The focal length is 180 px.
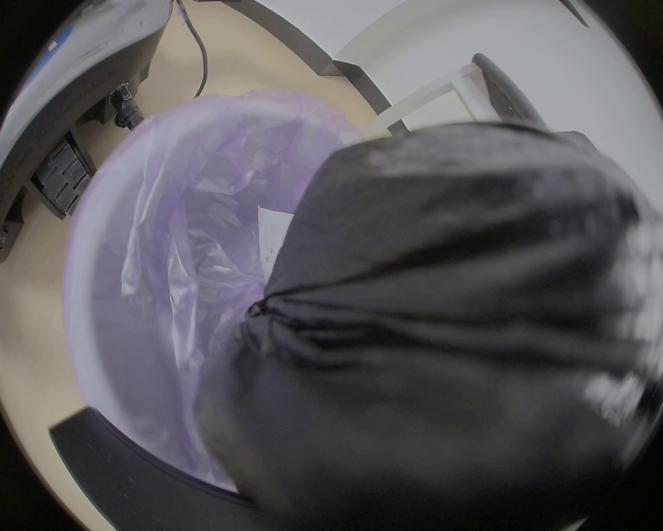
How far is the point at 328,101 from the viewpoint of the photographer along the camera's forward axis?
522 millimetres

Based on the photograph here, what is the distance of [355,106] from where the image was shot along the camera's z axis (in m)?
0.639
